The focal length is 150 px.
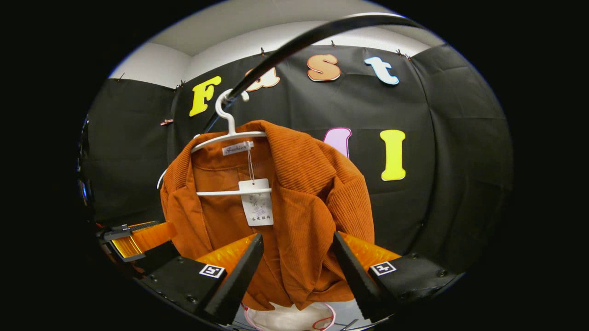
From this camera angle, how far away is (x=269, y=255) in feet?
0.761

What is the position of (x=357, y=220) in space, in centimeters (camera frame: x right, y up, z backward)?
(8.7, -8.2, -18.2)

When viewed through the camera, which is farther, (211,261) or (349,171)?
(349,171)

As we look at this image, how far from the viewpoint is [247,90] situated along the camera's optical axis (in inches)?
27.76

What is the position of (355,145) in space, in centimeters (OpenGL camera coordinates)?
(28.4, 12.6, -65.0)

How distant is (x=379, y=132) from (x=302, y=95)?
17.66 inches

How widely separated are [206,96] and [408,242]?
1797 mm

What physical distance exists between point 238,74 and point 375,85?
83.9 cm

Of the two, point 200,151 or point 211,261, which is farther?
point 200,151

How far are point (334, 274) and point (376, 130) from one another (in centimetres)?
69.9

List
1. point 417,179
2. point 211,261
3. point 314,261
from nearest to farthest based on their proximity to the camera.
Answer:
point 211,261 < point 314,261 < point 417,179

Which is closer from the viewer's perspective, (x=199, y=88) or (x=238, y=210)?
(x=238, y=210)

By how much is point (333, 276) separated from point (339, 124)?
679 mm

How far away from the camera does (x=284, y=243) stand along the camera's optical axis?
0.207 meters

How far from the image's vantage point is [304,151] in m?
0.197

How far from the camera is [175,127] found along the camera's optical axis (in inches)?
30.01

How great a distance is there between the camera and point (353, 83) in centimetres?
63.4

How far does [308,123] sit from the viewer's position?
68.1 centimetres

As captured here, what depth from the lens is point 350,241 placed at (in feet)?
0.376

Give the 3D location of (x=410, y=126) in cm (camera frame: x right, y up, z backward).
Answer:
(64.1, 27.4, -59.9)

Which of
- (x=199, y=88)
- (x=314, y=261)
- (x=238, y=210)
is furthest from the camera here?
(x=199, y=88)

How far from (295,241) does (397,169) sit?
691 mm

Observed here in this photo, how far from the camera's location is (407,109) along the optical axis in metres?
0.597
